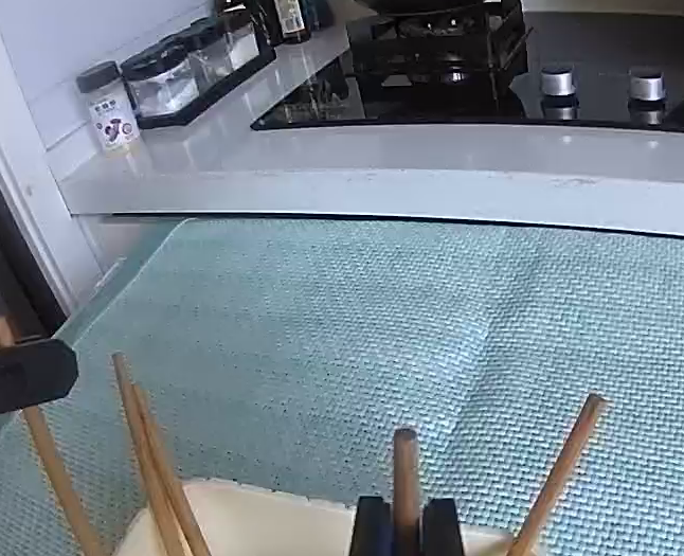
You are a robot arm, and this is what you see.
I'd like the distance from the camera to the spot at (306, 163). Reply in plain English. The scene depth at the spot at (306, 163) is 0.62 m.
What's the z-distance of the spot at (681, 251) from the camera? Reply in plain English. The spot at (681, 251) has a depth from the camera of 0.47 m.
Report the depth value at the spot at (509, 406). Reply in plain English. By my estimate, the spot at (509, 406) is 0.40 m from the camera.
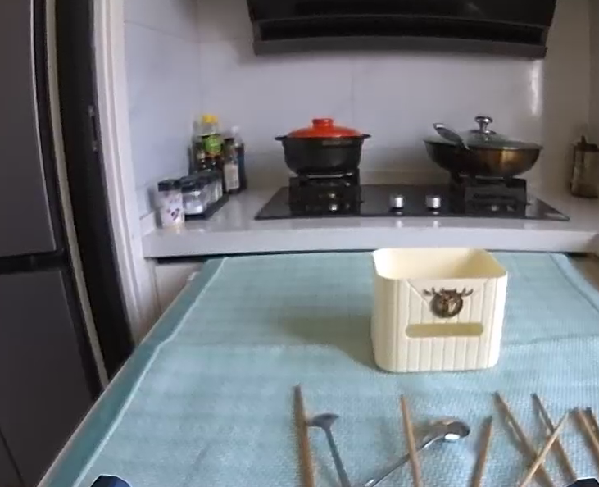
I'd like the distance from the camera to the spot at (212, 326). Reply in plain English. The scene depth at the spot at (212, 326) is 0.78 m.
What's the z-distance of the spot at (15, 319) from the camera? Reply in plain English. The spot at (15, 319) has a depth from the camera of 1.17 m.
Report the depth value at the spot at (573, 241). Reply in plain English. By my estimate, the spot at (573, 241) is 1.02 m from the camera.
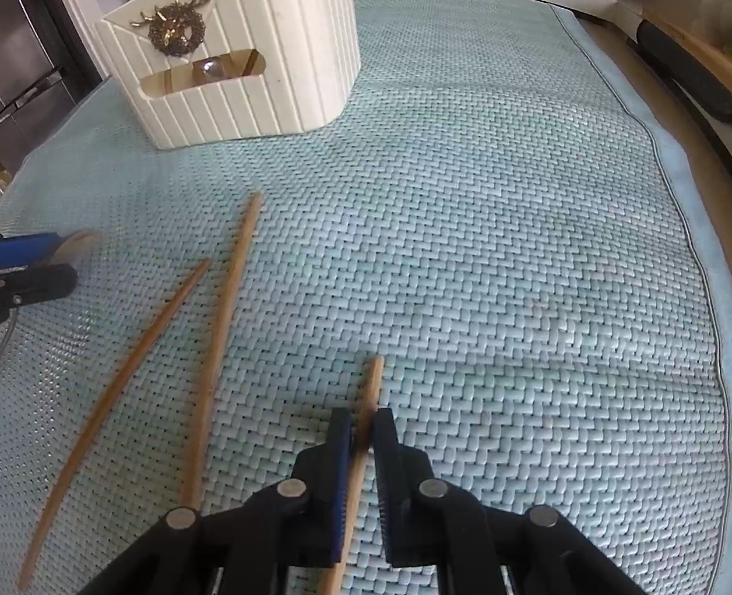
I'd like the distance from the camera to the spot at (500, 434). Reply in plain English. The scene depth at the spot at (500, 434) is 0.12 m.
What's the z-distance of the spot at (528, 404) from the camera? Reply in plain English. The spot at (528, 404) has a depth from the camera of 0.12 m.
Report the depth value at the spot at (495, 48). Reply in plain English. By my estimate, the spot at (495, 48) is 0.28 m from the camera.
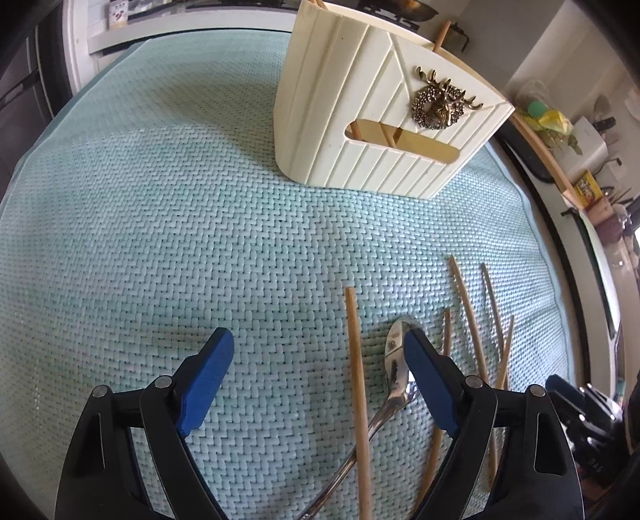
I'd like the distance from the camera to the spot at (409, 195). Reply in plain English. The scene depth at the spot at (409, 195) is 0.20 m.
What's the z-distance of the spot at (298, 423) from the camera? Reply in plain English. The spot at (298, 423) has a depth from the camera of 0.11 m.
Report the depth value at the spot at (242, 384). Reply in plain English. By my estimate, the spot at (242, 384) is 0.12 m from the camera.
